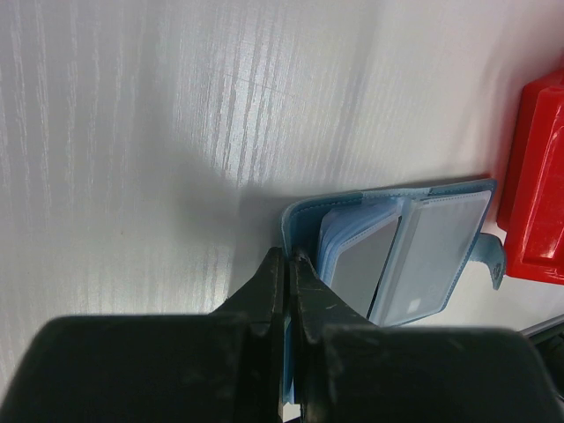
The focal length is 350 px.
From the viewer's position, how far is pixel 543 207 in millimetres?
189

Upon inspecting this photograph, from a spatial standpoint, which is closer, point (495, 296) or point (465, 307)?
point (465, 307)

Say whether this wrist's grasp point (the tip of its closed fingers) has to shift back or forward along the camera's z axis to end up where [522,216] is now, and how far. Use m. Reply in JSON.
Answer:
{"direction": "forward", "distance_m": 0.046}

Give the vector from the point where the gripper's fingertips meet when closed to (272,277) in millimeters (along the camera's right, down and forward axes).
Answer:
(-5, 1, -43)

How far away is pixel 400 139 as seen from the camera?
0.160m

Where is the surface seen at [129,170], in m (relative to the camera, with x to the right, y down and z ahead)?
(-0.050, -0.013, 0.110)

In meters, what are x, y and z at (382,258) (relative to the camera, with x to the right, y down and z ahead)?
(0.047, 0.023, 0.170)

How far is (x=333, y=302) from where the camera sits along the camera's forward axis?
0.285 ft

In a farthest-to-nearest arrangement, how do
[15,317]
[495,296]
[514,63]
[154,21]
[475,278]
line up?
1. [495,296]
2. [475,278]
3. [514,63]
4. [15,317]
5. [154,21]

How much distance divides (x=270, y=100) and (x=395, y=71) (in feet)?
0.186

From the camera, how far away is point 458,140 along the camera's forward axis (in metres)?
0.180

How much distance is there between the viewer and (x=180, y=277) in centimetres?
13.9

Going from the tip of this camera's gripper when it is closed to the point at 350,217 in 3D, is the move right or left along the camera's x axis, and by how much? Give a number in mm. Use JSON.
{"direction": "right", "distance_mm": 26}

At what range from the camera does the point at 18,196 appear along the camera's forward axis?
9.9 cm

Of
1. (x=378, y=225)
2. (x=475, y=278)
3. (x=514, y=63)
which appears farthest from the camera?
(x=475, y=278)

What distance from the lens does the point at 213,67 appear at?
0.107 m

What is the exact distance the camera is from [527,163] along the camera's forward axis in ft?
0.610

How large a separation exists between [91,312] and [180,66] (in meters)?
0.094

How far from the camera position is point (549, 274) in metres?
0.203

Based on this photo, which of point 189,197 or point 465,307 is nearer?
point 189,197

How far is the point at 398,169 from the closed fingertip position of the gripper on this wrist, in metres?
0.070

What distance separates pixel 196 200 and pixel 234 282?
46mm

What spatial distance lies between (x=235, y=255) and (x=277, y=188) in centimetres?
3.4

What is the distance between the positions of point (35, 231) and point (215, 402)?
0.342ft

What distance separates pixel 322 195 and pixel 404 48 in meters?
0.068

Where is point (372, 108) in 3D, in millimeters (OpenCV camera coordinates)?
(36, -43, 144)

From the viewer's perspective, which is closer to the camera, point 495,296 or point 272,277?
point 272,277
